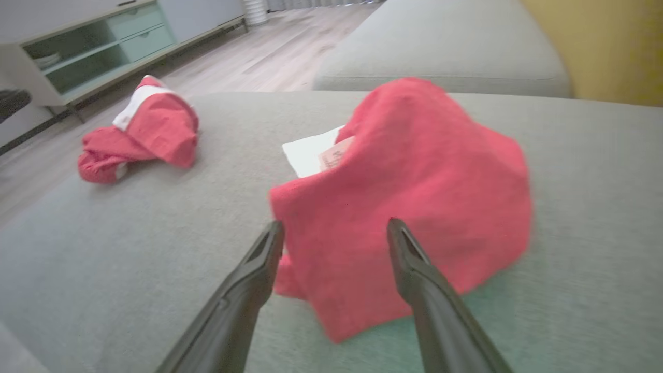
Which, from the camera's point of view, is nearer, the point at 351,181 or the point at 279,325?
the point at 351,181

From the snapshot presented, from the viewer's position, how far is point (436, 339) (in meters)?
0.06

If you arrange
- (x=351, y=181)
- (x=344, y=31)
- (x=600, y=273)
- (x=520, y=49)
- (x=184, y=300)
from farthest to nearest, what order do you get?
(x=344, y=31) > (x=520, y=49) > (x=184, y=300) > (x=600, y=273) > (x=351, y=181)

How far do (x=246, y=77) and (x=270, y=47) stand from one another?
68.7 cm

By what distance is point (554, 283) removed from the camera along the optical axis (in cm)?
16.2

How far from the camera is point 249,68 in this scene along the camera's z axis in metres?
1.84

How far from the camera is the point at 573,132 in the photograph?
0.26 metres

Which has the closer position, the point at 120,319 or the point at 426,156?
the point at 426,156

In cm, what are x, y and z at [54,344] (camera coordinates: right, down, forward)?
(-25.5, 12.6, 21.7)

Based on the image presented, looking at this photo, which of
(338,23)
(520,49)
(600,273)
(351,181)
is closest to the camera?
(351,181)

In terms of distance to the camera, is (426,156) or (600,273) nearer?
(426,156)

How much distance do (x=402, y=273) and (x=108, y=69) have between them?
259.3cm

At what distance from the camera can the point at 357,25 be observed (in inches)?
90.49

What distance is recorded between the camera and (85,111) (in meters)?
1.75

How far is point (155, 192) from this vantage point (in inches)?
11.88

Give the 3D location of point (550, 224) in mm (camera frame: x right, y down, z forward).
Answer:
(166, 13, 189)

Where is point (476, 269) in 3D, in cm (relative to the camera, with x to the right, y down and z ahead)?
(7.7, 3.4, 13.5)

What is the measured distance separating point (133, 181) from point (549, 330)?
17.35 inches

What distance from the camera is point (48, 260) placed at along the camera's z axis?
273 mm

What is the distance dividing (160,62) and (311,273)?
9.677 ft

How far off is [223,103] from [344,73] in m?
0.29

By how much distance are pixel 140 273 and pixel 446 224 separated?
0.27m

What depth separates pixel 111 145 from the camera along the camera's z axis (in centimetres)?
32.0
